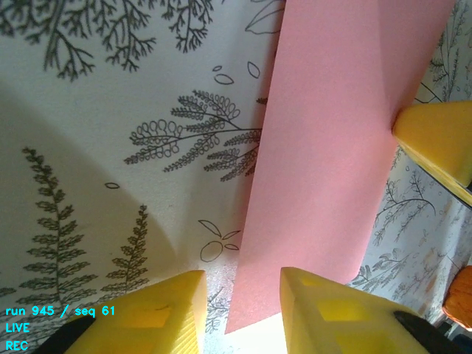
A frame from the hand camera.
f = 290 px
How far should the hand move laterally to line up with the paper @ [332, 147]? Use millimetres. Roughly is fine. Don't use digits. thirty-six millimetres right
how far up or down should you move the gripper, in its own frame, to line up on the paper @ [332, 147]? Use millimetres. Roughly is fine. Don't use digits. thirty-two millimetres up
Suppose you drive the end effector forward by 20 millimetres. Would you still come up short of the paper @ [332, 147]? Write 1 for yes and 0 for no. 1
